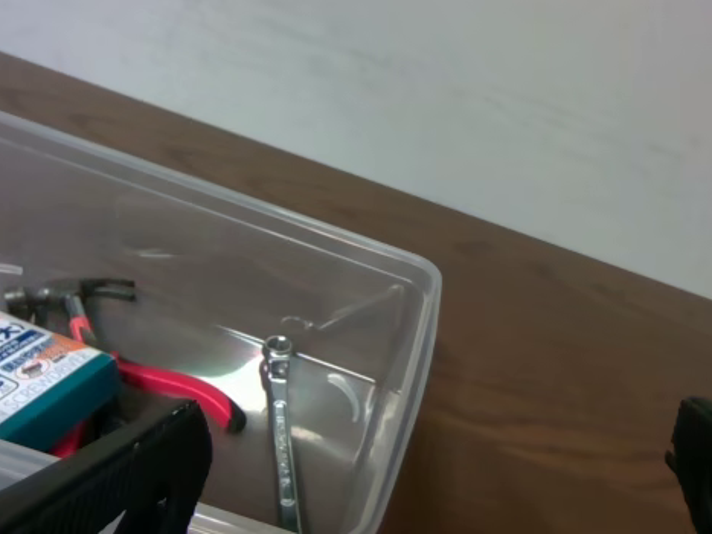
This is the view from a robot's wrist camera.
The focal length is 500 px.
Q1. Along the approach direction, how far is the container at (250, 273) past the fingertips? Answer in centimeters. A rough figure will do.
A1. Approximately 21 cm.

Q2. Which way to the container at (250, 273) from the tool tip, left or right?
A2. Left for the container at (250, 273).

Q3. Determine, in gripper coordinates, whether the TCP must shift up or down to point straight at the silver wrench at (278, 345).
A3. The gripper should go down.

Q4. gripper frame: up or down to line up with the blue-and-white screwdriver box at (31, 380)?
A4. You'd move down.

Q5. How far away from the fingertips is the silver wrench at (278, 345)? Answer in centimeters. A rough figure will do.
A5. I'd put it at 27 cm.

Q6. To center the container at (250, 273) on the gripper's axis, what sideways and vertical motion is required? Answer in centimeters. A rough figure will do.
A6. Go 12 cm to the left and 7 cm down.

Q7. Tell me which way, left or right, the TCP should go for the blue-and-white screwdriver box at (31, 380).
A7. Looks like left.

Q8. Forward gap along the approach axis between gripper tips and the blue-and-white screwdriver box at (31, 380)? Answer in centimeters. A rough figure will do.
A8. Looks like 10 cm.

